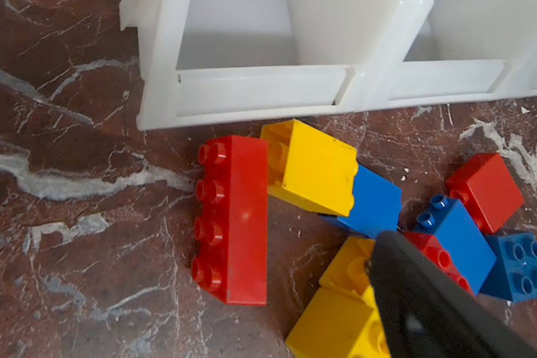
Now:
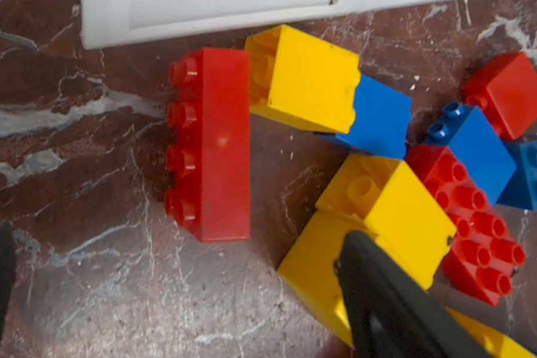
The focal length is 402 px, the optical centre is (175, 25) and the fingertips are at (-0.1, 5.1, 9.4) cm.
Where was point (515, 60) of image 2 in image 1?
[492, 160]
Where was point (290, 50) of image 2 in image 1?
[301, 141]
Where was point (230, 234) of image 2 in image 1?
[250, 299]
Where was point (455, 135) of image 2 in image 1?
[440, 225]
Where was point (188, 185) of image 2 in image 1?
[215, 253]
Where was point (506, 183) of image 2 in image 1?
[487, 273]
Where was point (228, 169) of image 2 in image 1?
[250, 241]
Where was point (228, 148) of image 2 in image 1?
[250, 223]
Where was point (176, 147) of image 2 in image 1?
[203, 219]
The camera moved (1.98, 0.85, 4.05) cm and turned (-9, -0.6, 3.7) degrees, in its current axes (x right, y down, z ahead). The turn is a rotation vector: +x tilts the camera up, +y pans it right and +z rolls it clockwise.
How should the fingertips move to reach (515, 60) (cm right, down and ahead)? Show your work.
In image 1: (492, 160)
Lens distortion: small
Corrected for the turn = (492, 160) rotated by (9, 0.6, -3.7) degrees = (493, 74)
Disparity in x = 493 - 515 = -22 px
Pixels from centre = 493 - 175 = 318 px
Depth = (focal length * move right - pixels from centre * move ahead) / disparity = (402 * 1.98 - 318 * 4.05) / (-22) = (795.96 - 1287.9) / (-22) = -491.94 / (-22) = 22.4 cm
Right of the camera = (x - centre x) * depth / focal length = (515 - 175) * 22.4 / 402 = 18.9 cm
Down from the camera = (y - centre y) * depth / focal length = (60 - 25) * 22.4 / 402 = 2.0 cm
From the fingertips = (right, down, depth) - fingertips = (18.9, 2.0, 22.4) - (-0.1, 5.1, 9.4) = (19.0, -3.1, 13.0) cm
Would closing now pinch that exact spot? no
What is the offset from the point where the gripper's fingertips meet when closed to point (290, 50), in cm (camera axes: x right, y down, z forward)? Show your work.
In image 1: (301, 141)
Lens distortion: small
Corrected for the turn = (301, 141) rotated by (9, 0.6, -3.7) degrees = (307, 67)
Disparity in x = 307 - 290 = 17 px
Pixels from centre = 307 - 175 = 132 px
Depth = (focal length * move right - pixels from centre * move ahead) / disparity = (402 * 1.98 - 132 * 4.05) / 17 = (795.96 - 534.6) / 17 = 261.36 / 17 = 15.4 cm
Right of the camera = (x - centre x) * depth / focal length = (290 - 175) * 15.4 / 402 = 4.4 cm
Down from the camera = (y - centre y) * depth / focal length = (50 - 25) * 15.4 / 402 = 1.0 cm
From the fingertips = (right, down, depth) - fingertips = (4.4, 1.0, 15.4) - (-0.1, 5.1, 9.4) = (4.5, -4.1, 6.0) cm
Would closing now pinch that exact spot? no
